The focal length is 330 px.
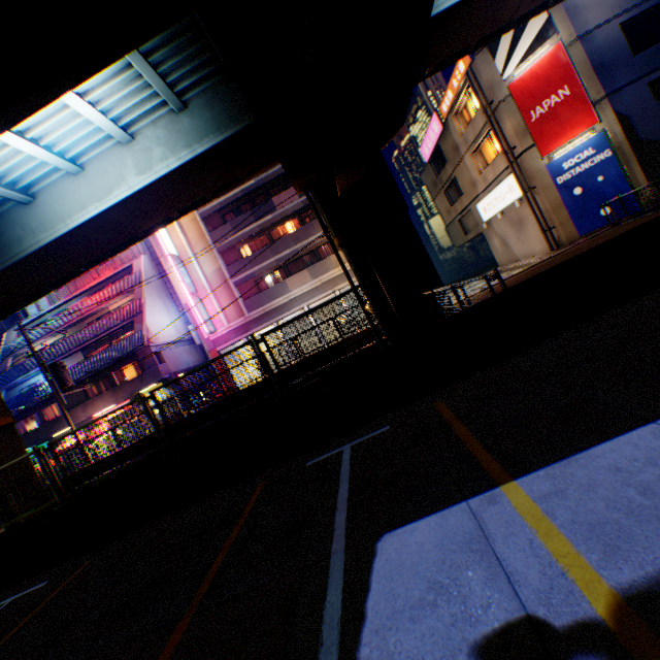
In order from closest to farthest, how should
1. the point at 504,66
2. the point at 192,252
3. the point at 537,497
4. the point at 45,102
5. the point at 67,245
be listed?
the point at 537,497, the point at 45,102, the point at 67,245, the point at 504,66, the point at 192,252

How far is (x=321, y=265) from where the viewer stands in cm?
2661

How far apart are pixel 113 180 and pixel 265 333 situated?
739 centimetres

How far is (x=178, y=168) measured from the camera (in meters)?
9.38

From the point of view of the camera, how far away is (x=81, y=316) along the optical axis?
107ft

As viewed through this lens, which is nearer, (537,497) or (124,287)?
(537,497)

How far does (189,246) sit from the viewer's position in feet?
89.9

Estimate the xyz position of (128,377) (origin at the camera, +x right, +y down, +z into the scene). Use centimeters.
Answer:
(-1833, 436, 3000)

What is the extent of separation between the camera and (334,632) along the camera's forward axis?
209 centimetres

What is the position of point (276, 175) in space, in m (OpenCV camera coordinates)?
(-4.27, -12.39, 26.52)

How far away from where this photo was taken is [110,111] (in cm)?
855

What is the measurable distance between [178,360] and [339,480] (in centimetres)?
3008

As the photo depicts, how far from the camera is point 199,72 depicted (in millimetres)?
8664

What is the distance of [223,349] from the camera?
92.4ft

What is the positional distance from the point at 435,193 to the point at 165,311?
29174 millimetres

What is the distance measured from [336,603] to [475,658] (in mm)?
1013

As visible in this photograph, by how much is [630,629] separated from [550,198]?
21752mm

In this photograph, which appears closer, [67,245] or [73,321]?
[67,245]

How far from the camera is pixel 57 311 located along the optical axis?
118 ft

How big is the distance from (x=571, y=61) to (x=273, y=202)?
19593mm

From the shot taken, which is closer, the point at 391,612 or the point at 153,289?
the point at 391,612

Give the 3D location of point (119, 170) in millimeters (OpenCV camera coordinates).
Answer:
(-6036, -4560, 9445)

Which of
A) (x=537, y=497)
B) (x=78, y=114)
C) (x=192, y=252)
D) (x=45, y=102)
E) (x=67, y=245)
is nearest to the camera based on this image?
(x=537, y=497)
